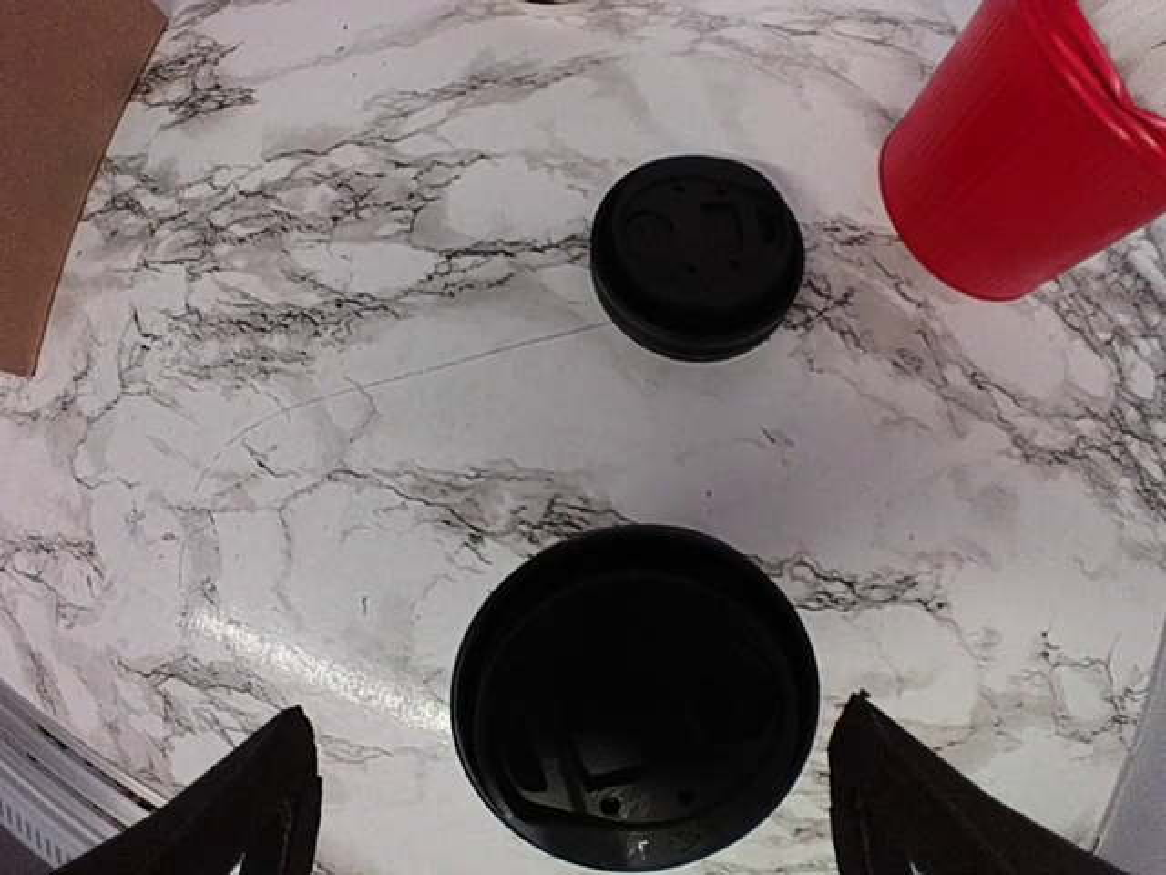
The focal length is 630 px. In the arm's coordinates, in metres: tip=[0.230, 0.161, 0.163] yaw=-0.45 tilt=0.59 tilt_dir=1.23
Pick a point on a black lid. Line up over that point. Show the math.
Black lid: at (698, 254)
Going straight down, the gripper lands at: (584, 696)
Error right in the image ≈ 0.041 m
Error up in the image ≈ 0.135 m
Image right, in the arm's axes = (cos(yaw), sin(yaw)) = (cos(-0.45), sin(-0.45)) = (0.900, -0.435)
Image up, in the arm's axes = (-sin(yaw), cos(yaw)) = (0.435, 0.900)
Move = error right × image right + error up × image up = 0.041 × (0.900, -0.435) + 0.135 × (0.435, 0.900) = (0.096, 0.104) m
New position = tip + move = (0.230, 0.161) + (0.096, 0.104) = (0.326, 0.265) m
Distance to move = √(0.096² + 0.104²) = 0.142 m
Lined up already (within 0.02 m)? 0.142 ≥ 0.02, so no
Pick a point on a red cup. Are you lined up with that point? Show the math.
Red cup: at (1026, 163)
Going straight down, the gripper lands at: (584, 696)
Error right in the image ≈ 0.151 m
Error up in the image ≈ 0.148 m
Image right, in the arm's axes = (cos(yaw), sin(yaw)) = (cos(-0.45), sin(-0.45)) = (0.900, -0.435)
Image up, in the arm's axes = (-sin(yaw), cos(yaw)) = (0.435, 0.900)
Move = error right × image right + error up × image up = 0.151 × (0.900, -0.435) + 0.148 × (0.435, 0.900) = (0.200, 0.068) m
New position = tip + move = (0.230, 0.161) + (0.200, 0.068) = (0.430, 0.229) m
Distance to move = √(0.200² + 0.068²) = 0.211 m
Lined up (within 0.02 m)? 0.211 ≥ 0.02, so no
